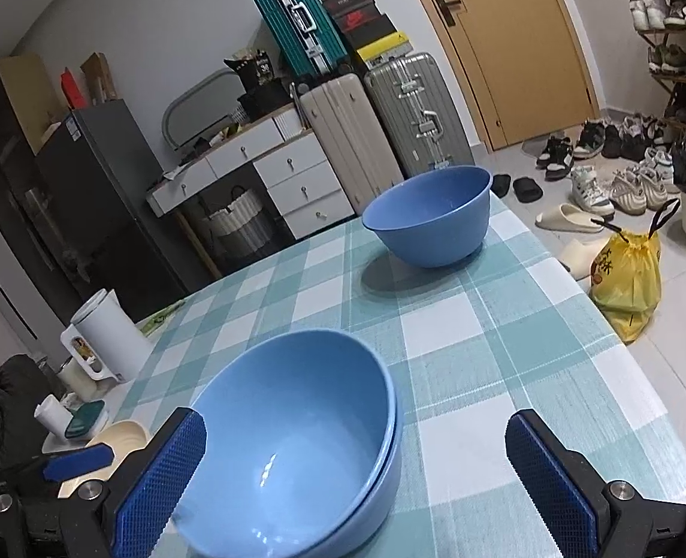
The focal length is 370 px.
**Question:** Could you figure out which of the point at (x=157, y=328) and the point at (x=595, y=391) is farther away?
**Answer:** The point at (x=157, y=328)

**Question:** Which of the point at (x=403, y=509) and the point at (x=176, y=518) is the camera farther from?
**Answer:** The point at (x=403, y=509)

**Question:** Please tell me the depth of the point at (x=89, y=127) as seen from the camera. A rough figure will do.
**Answer:** 160 cm

